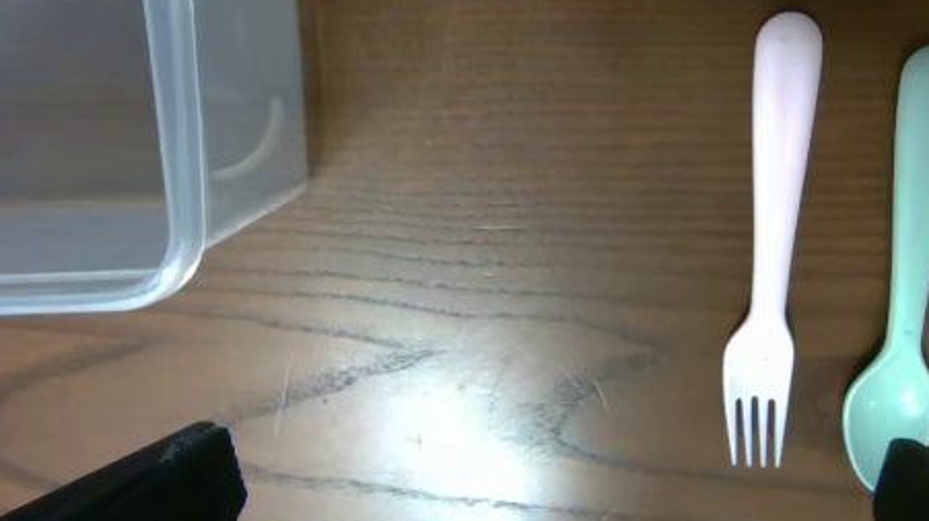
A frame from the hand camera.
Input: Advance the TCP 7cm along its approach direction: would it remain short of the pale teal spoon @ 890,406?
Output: yes
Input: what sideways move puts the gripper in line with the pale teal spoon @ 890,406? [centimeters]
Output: right: 12.5cm
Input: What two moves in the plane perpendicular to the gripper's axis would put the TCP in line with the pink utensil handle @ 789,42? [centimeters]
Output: right: 7.9cm, up: 4.0cm
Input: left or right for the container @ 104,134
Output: left
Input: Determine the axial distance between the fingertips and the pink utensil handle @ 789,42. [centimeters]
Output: 15.6cm
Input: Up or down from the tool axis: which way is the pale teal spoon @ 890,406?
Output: down
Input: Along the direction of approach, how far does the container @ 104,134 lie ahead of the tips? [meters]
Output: 0.163m
